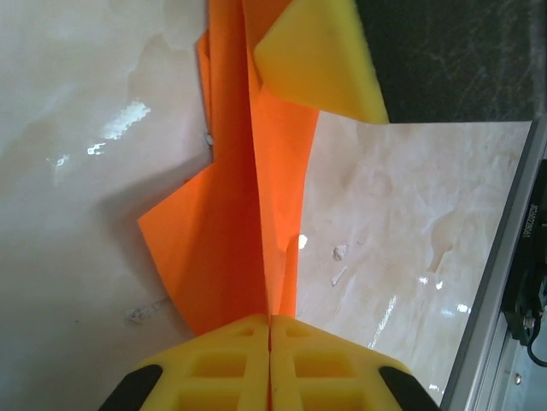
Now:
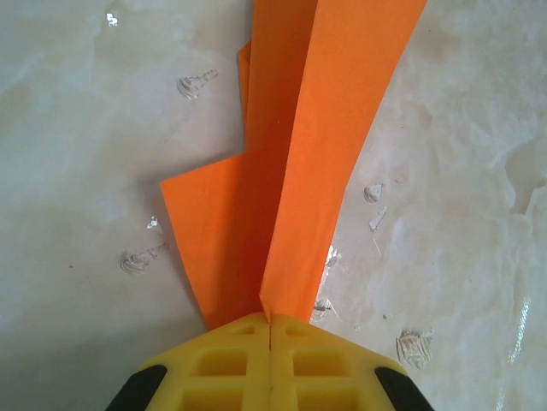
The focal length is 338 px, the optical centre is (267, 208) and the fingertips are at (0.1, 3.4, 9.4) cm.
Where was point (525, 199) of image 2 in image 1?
[438, 259]
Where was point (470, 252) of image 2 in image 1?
[396, 303]
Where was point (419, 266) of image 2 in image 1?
[359, 316]
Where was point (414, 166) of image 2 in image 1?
[372, 230]
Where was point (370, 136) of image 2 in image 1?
[347, 201]
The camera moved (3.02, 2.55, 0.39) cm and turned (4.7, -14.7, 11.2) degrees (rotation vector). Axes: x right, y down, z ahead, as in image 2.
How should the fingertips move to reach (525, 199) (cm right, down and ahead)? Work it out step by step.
In image 1: (438, 259)
Lens distortion: small
With the camera's turn undone = (438, 259) rotated by (-4.7, 14.7, -11.2) degrees = (581, 249)
Shift in x = 581 - 525 = 56 px
Pixels from centre = 581 - 267 = 314 px
Depth = (focal length · move right - pixels from centre · move ahead) / shift = (338 · 3.02 - 314 · 0.39) / 56 = (1020.76 - 122.46) / 56 = 898.3 / 56 = 16.0 cm
Right of the camera ≈ 12.4 cm
Down from the camera ≈ -0.5 cm
Offset = (right, down, depth) - fingertips = (12.4, -0.5, 16.0) - (0.1, 3.4, 9.4) = (12.3, -3.9, 6.6) cm
Would the fingertips close on that exact spot? no
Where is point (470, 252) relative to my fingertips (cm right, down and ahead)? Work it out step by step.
In image 1: (396, 303)
Lens distortion: small
With the camera's turn undone = (396, 303) rotated by (-4.7, 14.7, -11.2) degrees = (537, 310)
Shift in x = 537 - 470 = 67 px
Pixels from centre = 537 - 267 = 270 px
Depth = (focal length · move right - pixels from centre · move ahead) / shift = (338 · 3.02 - 270 · 0.39) / 67 = (1020.76 - 105.3) / 67 = 915.46 / 67 = 13.7 cm
Right of the camera = (x - centre x) · depth / focal length = (470 - 267) · 13.7 / 338 = 8.2 cm
Down from the camera = (y - centre y) · depth / focal length = (252 - 208) · 13.7 / 338 = 1.8 cm
Offset = (right, down, depth) - fingertips = (8.2, 1.8, 13.7) - (0.1, 3.4, 9.4) = (8.1, -1.6, 4.3) cm
Would the fingertips close on that exact spot? no
